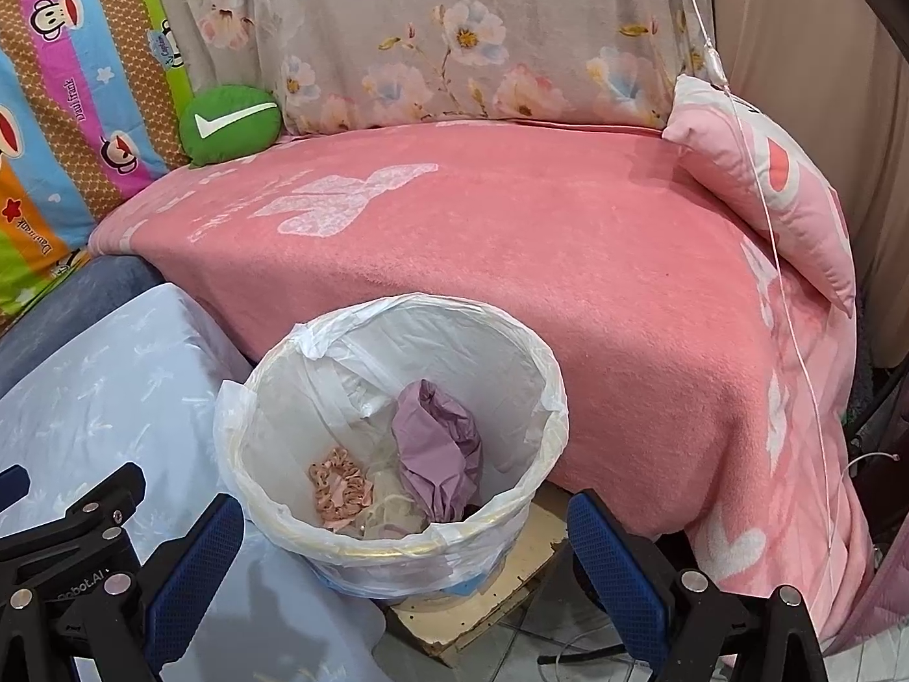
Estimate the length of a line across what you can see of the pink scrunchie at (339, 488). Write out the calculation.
True size ≈ 7.0 cm
Edge pixels: (315, 462), (356, 516)
Apparent size = √((356 - 315)² + (516 - 462)²) = 68 px
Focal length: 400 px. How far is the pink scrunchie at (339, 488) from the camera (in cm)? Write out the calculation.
Distance from the camera = focal length · true size / apparent size = 400 · 7.0 / 68 = 41.2 cm
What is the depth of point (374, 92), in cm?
86.0
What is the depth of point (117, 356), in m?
0.43
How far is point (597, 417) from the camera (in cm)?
32.5
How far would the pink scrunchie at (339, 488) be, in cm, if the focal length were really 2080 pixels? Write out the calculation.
Distance from the camera = focal length · true size / apparent size = 2080 · 7.0 / 68 = 214.1 cm
